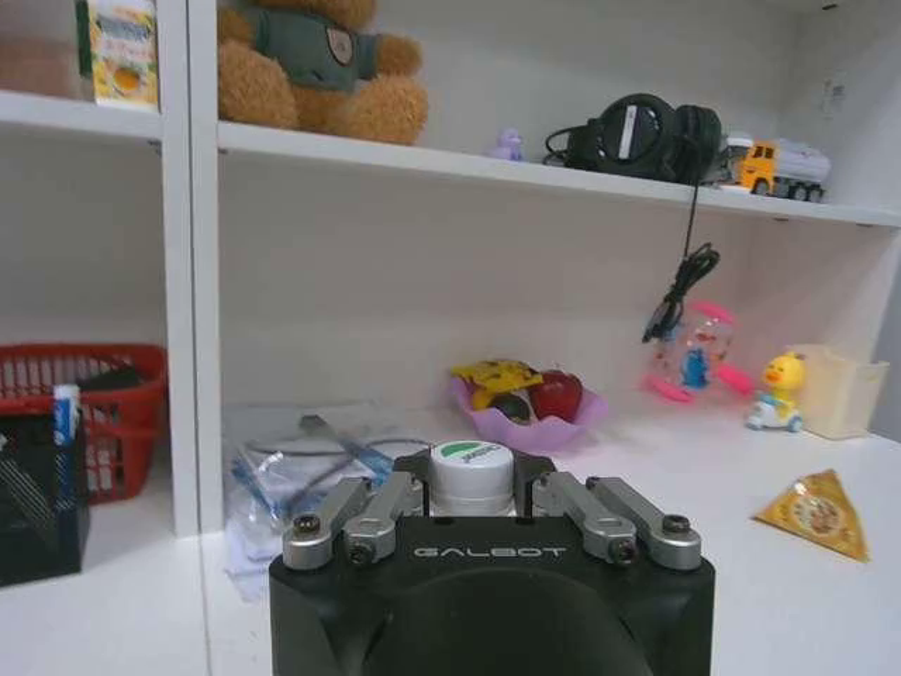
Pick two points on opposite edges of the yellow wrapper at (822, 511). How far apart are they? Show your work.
Real size ≈ 6.8 cm
Edge pixels: (811, 540), (837, 476)
Size in the image = √((837 - 811)² + (540 - 476)²) = 69 px
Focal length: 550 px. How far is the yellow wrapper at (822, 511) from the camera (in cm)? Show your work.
Distance from the camera = focal length × real size / size in the image = 550 × 6.8 / 69 = 54.2 cm
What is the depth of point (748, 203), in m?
0.666
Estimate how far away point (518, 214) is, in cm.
79.4
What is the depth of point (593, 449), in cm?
72.1
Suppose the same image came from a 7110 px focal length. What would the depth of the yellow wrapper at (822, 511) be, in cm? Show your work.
Distance from the camera = focal length × real size / size in the image = 7110 × 6.8 / 69 = 700.7 cm
